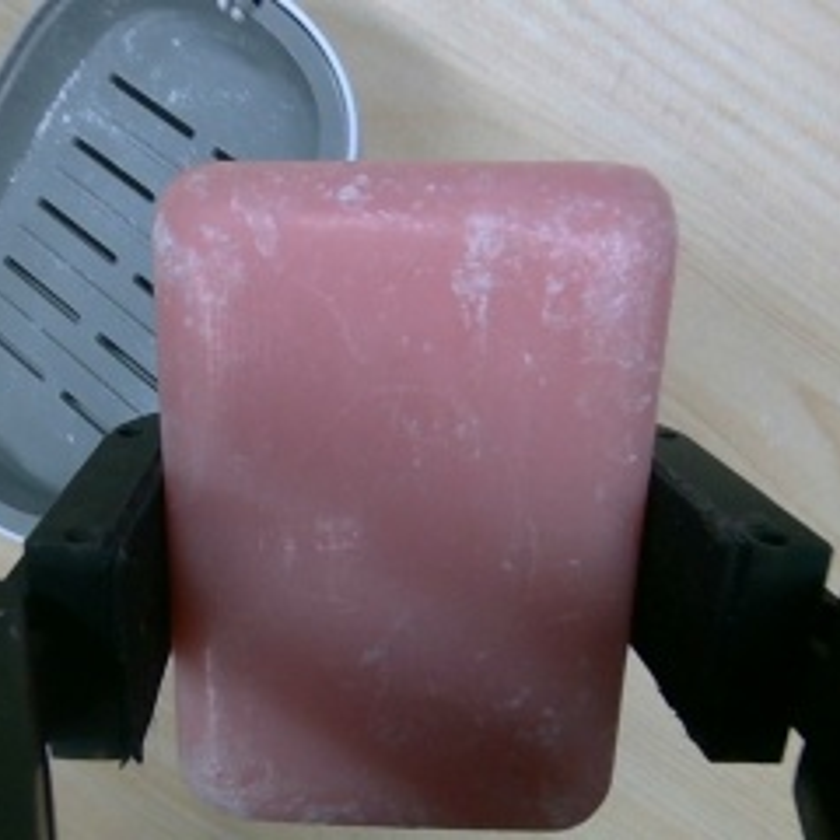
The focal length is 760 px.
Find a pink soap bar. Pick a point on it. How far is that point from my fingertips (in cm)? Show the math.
Where the fingertips would meet: at (384, 463), depth ≈ 11.2 cm
Pink soap bar: at (414, 306), depth ≈ 7.2 cm
Forward = object depth − fingertip depth = 7.2 − 11.2 = -4.0 cm
Right of the fingertips ≈ 0.0 cm
Down from the fingertips ≈ -1.7 cm
Total distance = √(forward² + right² + down²) = √((-4.0)² + 0.0² + (-1.7)²) = 4.3 cm
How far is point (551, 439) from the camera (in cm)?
7.5
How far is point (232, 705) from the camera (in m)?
0.085
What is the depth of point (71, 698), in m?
0.073
